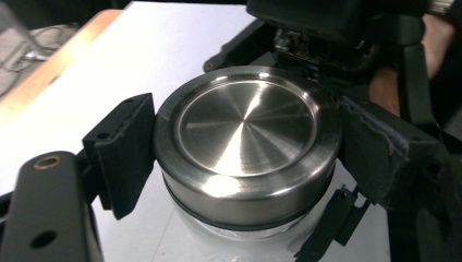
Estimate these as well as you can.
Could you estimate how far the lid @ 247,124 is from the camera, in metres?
The camera is 0.091 m from the lid @ 247,124.
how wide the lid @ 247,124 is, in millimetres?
Best guess: 65 mm.
